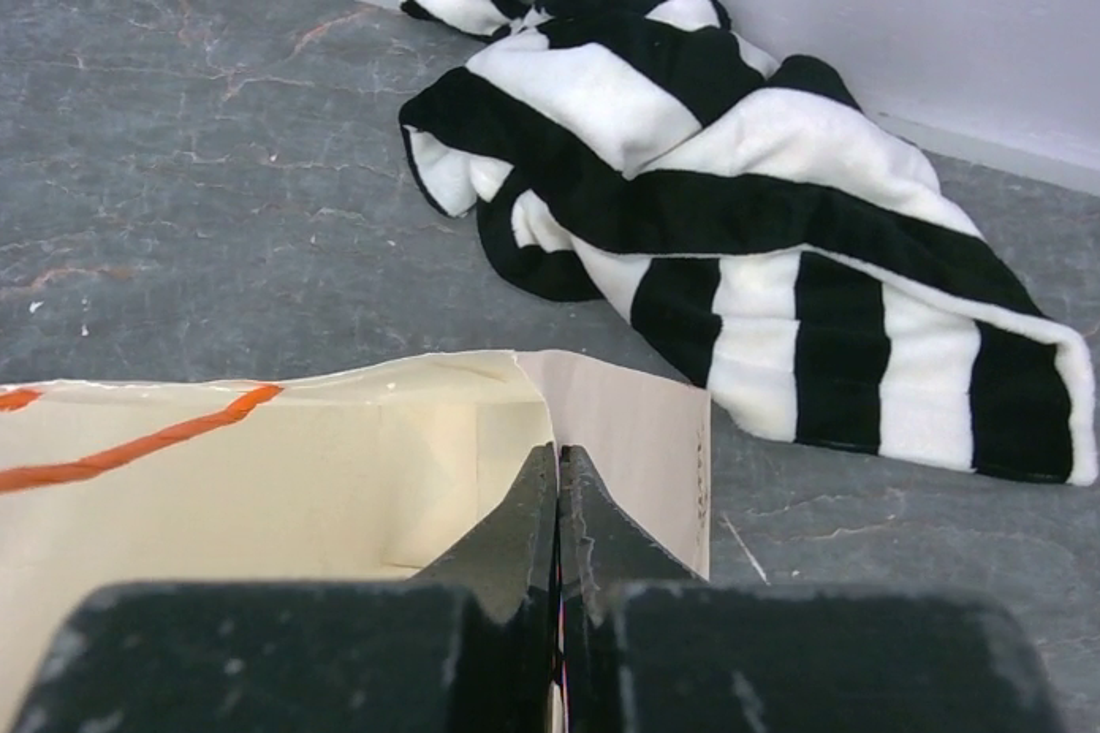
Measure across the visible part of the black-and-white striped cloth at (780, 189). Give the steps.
Real size ≈ 21.6 cm
Opposite edges: (672, 363), (845, 87)
Size in pixels = √((845 − 672)² + (363 − 87)²) = 326 px
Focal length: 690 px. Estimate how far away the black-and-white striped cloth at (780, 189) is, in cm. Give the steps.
Depth = focal length × real size ÷ size in pixels = 690 × 21.6 ÷ 326 = 45.7 cm
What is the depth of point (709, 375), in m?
0.428
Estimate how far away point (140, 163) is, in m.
0.526
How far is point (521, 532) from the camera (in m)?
0.093
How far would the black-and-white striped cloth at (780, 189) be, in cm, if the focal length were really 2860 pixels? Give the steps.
Depth = focal length × real size ÷ size in pixels = 2860 × 21.6 ÷ 326 = 189.5 cm
